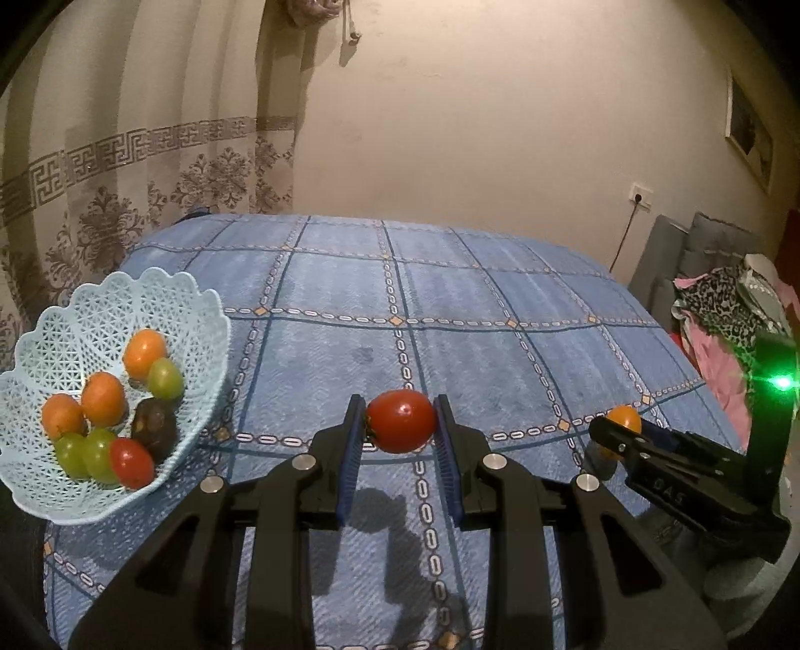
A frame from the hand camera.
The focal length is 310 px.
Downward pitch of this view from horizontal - 38 deg
